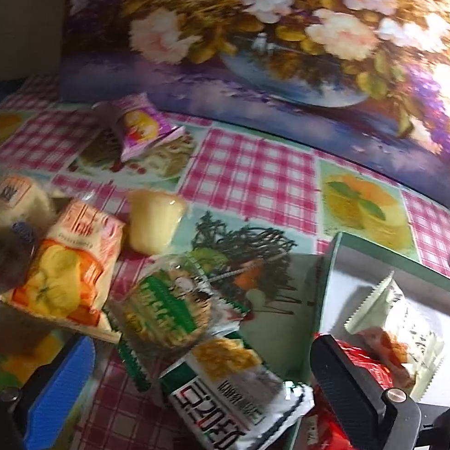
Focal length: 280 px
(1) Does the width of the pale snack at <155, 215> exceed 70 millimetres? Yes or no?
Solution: no
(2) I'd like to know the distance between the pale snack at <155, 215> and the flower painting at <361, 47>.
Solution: 28.3 centimetres
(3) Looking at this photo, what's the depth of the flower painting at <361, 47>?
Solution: 20.3 centimetres
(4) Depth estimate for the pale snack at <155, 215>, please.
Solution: 18.2 centimetres
